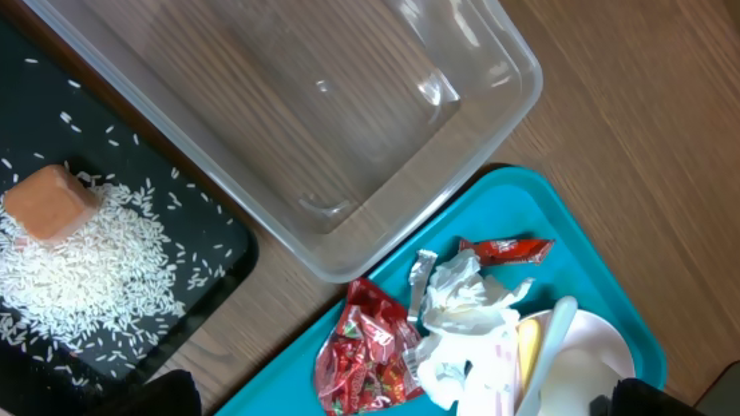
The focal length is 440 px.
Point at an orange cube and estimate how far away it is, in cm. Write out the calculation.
Position in the image: (50, 205)
Edge pixels: (24, 229), (74, 179)
Size in pixels = sqrt((74 - 24)^2 + (229 - 179)^2) = 71 px
True size: about 4.2 cm
Depth = focal length * true size / size in pixels = 440 * 4.2 / 71 = 26.0 cm
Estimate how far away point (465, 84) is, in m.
0.341
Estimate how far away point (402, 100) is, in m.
0.342
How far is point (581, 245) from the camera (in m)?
0.390
